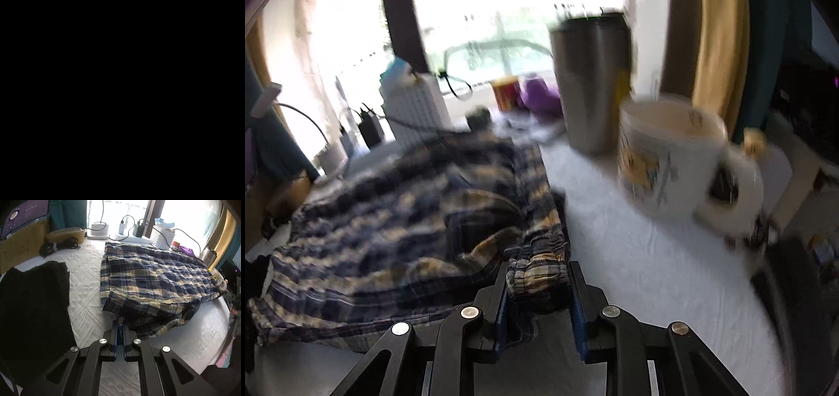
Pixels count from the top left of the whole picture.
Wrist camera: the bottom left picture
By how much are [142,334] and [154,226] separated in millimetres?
495

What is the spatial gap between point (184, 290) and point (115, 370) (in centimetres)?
21.4

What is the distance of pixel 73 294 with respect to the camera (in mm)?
151

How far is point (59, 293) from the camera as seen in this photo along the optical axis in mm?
133

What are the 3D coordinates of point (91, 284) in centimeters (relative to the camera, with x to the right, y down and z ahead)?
(-5.6, -3.2, 17.2)

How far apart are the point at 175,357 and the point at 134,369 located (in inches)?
2.82

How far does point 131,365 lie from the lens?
0.101 meters

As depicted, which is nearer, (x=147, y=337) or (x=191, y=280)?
(x=147, y=337)

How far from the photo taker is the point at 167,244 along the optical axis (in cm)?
36.8

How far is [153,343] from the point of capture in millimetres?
124

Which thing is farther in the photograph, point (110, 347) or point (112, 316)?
point (112, 316)

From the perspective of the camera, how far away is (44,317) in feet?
0.337

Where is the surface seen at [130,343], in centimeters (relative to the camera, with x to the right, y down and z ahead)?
(1.0, 3.7, 7.4)

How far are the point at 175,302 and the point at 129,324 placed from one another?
8.6 cm

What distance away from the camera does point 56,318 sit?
109mm

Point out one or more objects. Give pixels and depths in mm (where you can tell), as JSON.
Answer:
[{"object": "white basket", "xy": [162, 237], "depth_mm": 337}, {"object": "black garment", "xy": [33, 302]}]

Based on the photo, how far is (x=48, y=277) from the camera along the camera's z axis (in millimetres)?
141

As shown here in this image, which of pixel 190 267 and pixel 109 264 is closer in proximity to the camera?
pixel 109 264
